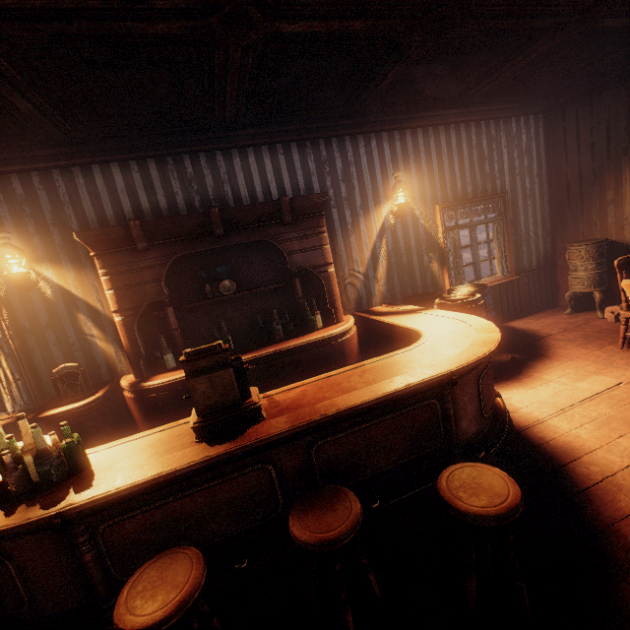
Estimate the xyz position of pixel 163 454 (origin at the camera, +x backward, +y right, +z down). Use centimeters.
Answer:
(-210, -101, 93)

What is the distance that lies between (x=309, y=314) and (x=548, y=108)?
596 cm

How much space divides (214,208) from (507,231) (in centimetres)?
535

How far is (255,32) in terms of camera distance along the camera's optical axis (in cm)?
265

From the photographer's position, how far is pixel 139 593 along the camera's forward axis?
1.47 metres

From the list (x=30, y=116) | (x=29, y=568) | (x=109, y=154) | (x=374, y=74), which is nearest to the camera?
(x=29, y=568)

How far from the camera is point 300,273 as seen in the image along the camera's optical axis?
4.93m

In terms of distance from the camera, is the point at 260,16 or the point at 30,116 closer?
the point at 260,16

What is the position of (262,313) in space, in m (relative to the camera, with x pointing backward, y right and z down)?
(-4.82, -0.81, -0.02)

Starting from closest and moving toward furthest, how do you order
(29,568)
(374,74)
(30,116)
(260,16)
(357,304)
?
(29,568) < (260,16) < (30,116) < (374,74) < (357,304)

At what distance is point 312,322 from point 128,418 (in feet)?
9.59

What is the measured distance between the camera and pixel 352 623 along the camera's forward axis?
64.7 inches

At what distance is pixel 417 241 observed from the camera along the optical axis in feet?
18.2

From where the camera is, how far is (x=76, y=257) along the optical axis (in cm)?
409

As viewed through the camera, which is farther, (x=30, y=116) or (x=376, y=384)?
(x=30, y=116)

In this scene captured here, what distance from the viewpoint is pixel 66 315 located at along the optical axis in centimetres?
413

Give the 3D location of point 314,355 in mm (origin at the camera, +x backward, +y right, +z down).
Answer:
(-4316, -7, 560)

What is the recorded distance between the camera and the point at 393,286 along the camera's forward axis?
5500 mm

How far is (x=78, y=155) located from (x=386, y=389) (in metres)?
4.60

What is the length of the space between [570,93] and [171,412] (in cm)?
817

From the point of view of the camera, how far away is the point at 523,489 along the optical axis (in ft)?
7.89

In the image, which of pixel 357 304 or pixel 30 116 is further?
pixel 357 304

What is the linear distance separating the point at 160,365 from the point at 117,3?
3.51 m
